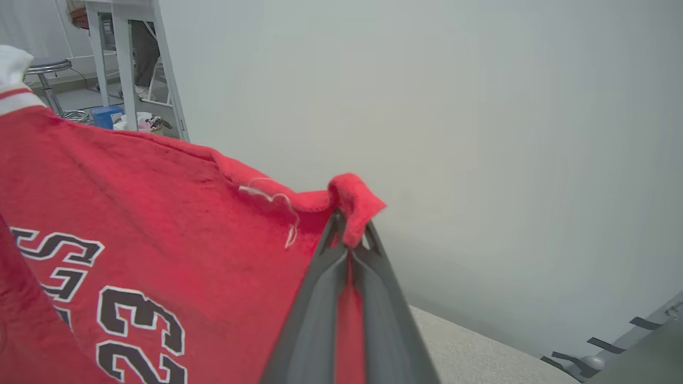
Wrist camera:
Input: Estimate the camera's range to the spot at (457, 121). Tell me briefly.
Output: 440 mm, roughly.
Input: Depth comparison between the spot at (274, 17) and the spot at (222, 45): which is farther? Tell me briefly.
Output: It would be the spot at (222, 45).
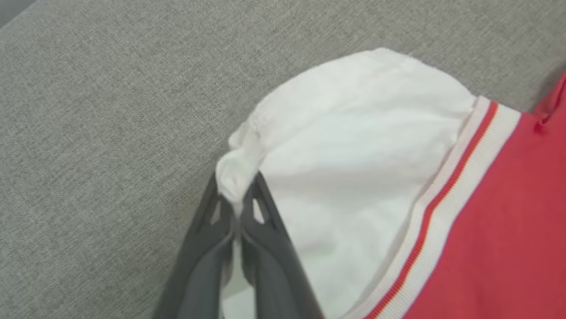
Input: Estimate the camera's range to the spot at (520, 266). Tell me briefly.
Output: 168 mm, roughly.
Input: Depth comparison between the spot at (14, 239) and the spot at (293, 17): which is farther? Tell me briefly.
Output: It would be the spot at (293, 17).
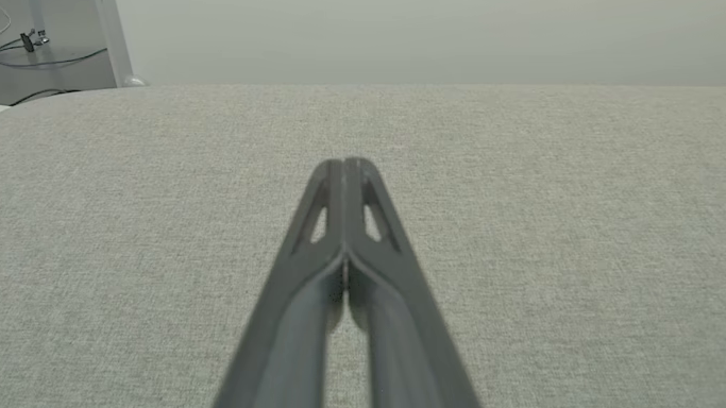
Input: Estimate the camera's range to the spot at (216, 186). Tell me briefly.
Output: 330 mm, roughly.
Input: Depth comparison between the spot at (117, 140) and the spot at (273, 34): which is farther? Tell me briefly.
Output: It would be the spot at (273, 34).
